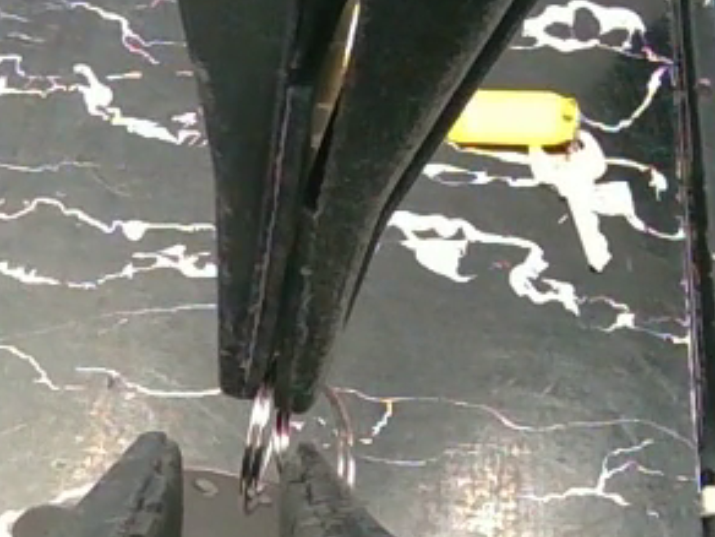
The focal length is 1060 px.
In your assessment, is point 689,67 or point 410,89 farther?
point 689,67

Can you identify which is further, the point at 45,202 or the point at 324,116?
the point at 45,202

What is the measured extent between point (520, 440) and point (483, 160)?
0.100 meters

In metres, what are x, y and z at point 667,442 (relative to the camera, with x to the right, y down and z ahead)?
(0.090, 0.051, 0.318)

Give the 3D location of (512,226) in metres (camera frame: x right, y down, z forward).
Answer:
(0.049, -0.013, 0.352)

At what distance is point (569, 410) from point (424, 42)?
23.0 cm

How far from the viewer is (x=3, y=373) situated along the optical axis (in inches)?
11.90

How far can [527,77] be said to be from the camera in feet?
1.266

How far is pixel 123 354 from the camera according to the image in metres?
0.311

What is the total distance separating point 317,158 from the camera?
4.72 inches

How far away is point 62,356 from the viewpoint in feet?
1.008

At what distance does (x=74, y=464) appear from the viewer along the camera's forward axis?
29.1cm

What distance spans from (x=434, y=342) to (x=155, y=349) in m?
0.085

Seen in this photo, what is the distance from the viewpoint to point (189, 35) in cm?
11.0

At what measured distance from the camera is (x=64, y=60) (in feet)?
1.205

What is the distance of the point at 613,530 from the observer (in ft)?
0.991

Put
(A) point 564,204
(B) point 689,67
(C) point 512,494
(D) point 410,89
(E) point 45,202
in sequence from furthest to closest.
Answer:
(B) point 689,67 > (A) point 564,204 > (E) point 45,202 > (C) point 512,494 > (D) point 410,89

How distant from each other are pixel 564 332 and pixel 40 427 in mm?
161

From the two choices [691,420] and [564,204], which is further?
[564,204]

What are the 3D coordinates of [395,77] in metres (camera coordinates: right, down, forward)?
(0.003, -0.019, 0.109)

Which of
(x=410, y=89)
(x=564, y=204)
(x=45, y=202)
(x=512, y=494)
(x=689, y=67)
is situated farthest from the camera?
(x=689, y=67)

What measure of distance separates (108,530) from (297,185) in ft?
0.145

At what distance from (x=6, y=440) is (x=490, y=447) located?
0.458 feet
